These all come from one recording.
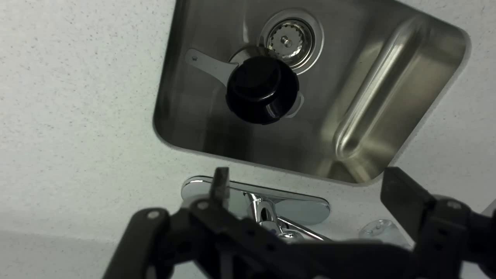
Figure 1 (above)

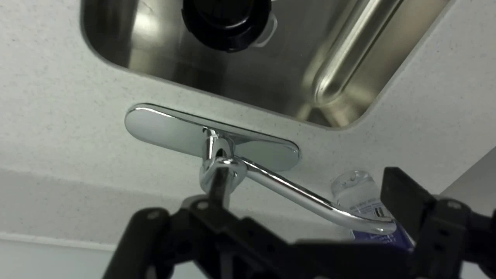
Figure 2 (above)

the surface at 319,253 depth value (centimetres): 9
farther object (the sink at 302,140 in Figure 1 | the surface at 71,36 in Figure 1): sink at 302,140 in Figure 1
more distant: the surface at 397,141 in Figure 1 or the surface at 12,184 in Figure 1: surface at 397,141 in Figure 1
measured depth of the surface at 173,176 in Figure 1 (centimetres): 42
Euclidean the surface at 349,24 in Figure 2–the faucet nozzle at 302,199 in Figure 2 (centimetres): 31
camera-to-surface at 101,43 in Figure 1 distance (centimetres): 32
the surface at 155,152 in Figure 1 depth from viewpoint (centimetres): 40
